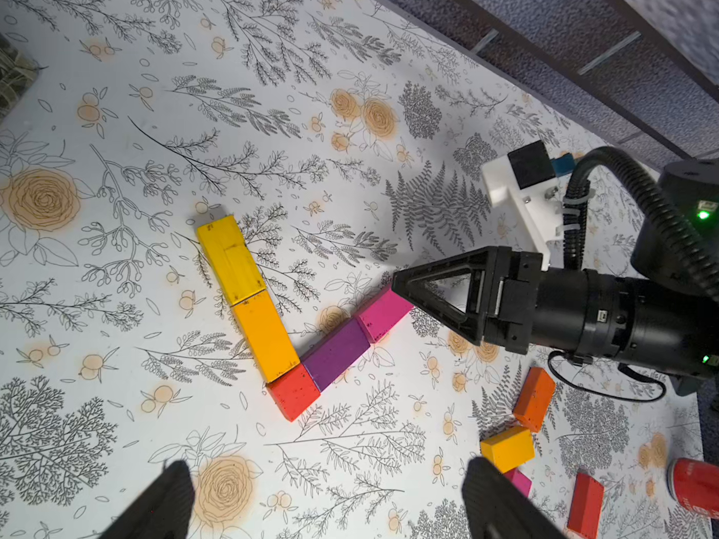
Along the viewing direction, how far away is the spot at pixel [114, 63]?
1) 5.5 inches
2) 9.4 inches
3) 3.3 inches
2
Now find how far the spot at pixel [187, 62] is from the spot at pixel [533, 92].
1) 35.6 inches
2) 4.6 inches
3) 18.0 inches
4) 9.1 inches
3
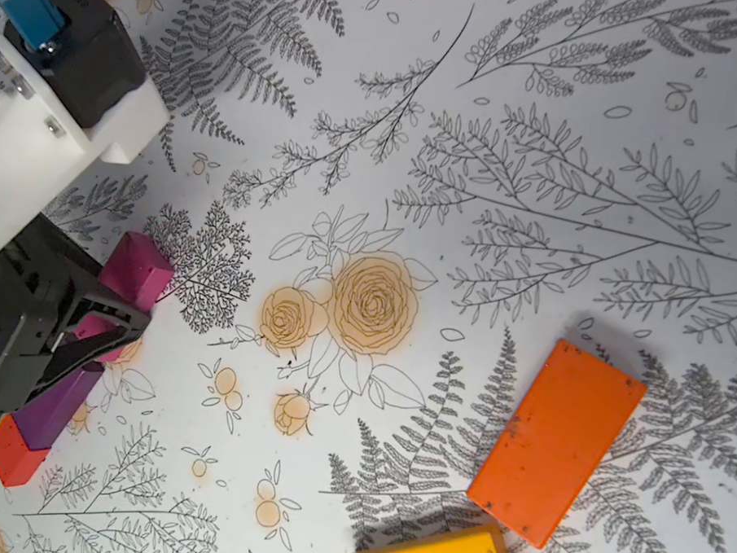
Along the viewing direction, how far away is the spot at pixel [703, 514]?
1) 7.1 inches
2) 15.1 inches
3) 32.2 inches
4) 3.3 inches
1
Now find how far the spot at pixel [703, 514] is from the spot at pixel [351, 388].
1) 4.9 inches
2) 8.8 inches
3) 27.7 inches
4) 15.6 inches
1
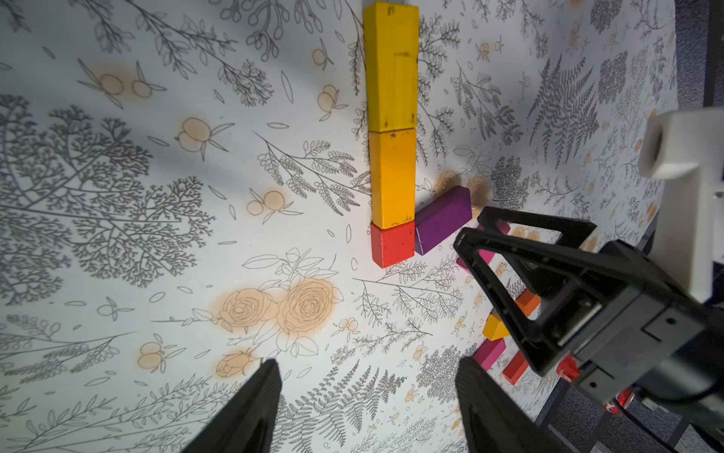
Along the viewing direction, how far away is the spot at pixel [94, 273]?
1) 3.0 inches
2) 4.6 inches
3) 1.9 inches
2
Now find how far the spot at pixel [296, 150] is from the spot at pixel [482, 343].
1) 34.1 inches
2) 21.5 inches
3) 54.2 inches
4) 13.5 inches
4
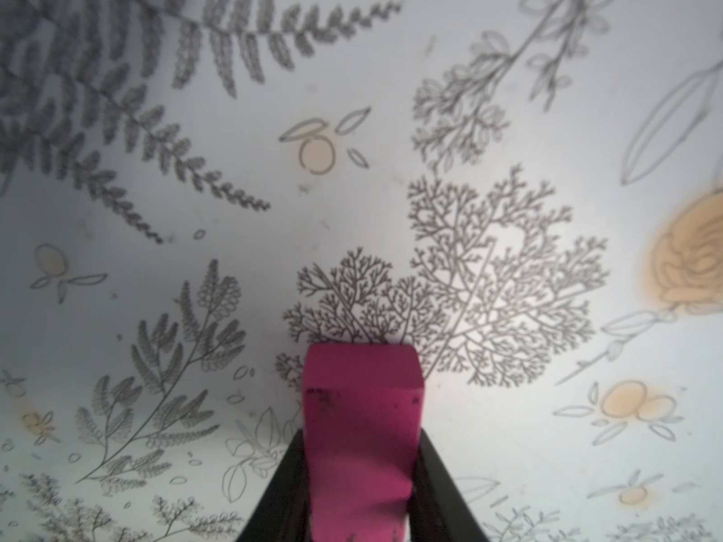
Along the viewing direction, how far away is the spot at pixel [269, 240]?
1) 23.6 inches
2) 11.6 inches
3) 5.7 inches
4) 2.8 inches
4
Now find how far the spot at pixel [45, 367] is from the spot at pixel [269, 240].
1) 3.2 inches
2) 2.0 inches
1
